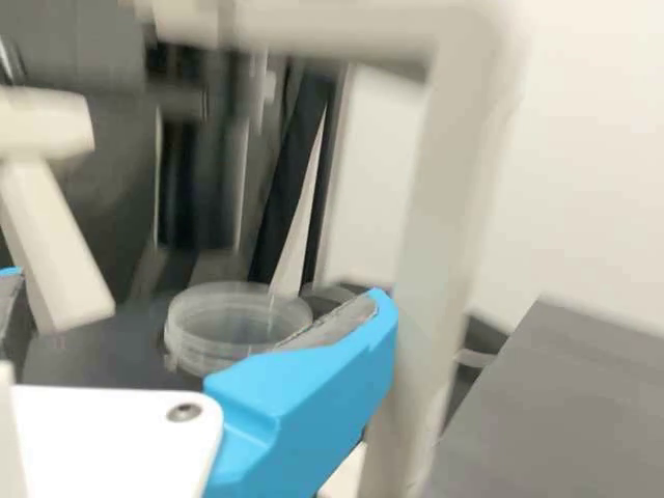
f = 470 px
The camera sees the spot at (576,331) at a depth of 54.0 centimeters.
The 3D distance between the spot at (524,427) and the spot at (592,368) comes to 16.4 centimeters.
Comparing how far the spot at (592,368) and the spot at (410,136) are from the camera, the farther is the spot at (410,136).
From the viewpoint of this photo, the spot at (540,471) is 28.2 centimeters away.
